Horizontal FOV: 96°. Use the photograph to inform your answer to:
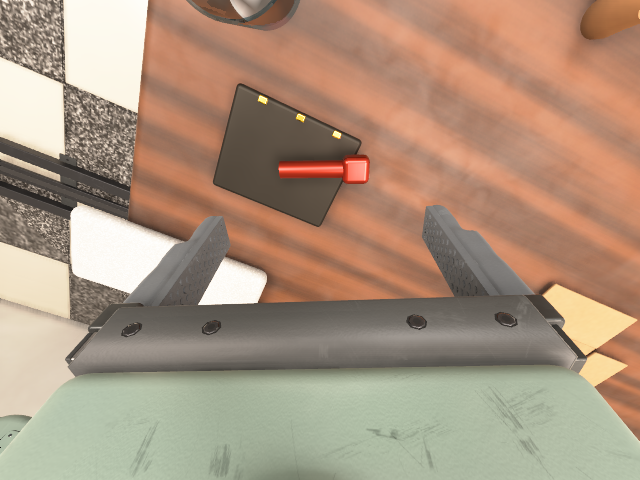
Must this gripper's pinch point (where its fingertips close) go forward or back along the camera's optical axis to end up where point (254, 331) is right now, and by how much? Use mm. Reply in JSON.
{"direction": "back", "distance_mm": 94}

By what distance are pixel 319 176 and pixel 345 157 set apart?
0.028 meters

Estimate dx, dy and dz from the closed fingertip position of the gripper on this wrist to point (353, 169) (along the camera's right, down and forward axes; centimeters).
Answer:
(2.7, -5.3, 8.6)

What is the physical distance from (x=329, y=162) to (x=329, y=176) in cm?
1.2

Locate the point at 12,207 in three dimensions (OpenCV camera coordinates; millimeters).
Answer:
(-1265, -134, 1187)

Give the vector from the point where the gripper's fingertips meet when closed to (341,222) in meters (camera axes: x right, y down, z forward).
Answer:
(0.021, -0.011, 0.151)

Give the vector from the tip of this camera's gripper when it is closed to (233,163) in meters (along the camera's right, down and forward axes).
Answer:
(-0.085, -0.066, 0.115)

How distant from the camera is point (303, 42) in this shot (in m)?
0.233

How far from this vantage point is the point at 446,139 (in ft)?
0.871

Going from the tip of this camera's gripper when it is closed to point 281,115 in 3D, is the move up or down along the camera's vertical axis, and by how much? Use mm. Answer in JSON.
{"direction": "up", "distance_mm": 102}

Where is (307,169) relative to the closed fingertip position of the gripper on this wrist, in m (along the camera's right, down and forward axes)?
(-0.013, -0.054, 0.090)

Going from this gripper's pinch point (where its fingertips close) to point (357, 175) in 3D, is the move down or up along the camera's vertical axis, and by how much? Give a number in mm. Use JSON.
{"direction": "up", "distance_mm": 49}

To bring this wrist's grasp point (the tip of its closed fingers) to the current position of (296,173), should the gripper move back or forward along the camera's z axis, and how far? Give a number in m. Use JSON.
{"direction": "forward", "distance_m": 0.092}

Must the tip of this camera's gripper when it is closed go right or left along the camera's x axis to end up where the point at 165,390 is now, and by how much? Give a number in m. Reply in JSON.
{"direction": "left", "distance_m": 0.033}

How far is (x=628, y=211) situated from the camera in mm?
293

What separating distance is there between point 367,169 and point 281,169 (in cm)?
7.5

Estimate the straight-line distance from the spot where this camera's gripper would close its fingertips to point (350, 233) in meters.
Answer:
0.160

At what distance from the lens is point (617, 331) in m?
0.365

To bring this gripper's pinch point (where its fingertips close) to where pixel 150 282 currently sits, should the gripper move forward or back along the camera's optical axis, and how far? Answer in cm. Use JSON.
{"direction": "back", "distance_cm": 5.3}

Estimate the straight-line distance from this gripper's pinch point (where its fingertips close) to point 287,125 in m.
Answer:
0.137
